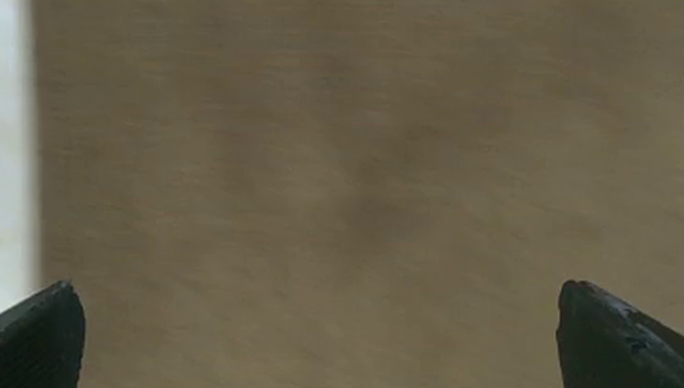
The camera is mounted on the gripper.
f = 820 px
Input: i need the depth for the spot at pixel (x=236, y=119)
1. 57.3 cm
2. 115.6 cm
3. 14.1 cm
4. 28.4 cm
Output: 4
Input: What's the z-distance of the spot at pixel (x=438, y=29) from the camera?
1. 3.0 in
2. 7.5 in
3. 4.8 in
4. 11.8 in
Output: 4
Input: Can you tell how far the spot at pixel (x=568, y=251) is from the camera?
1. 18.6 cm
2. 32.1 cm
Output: 2
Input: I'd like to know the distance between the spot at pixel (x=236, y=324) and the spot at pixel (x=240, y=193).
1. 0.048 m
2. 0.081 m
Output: 1
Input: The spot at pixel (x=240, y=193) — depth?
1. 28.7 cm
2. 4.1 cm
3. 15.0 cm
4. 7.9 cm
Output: 1
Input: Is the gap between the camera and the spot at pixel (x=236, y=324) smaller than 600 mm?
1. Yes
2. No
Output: 1
